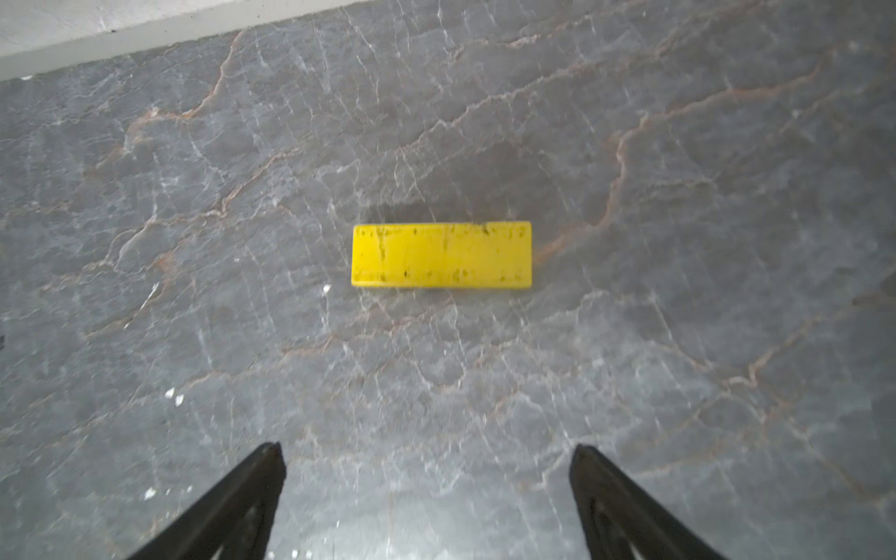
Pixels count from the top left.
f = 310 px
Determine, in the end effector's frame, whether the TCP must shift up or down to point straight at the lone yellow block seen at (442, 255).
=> Up
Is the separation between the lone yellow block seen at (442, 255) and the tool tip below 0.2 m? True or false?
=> True
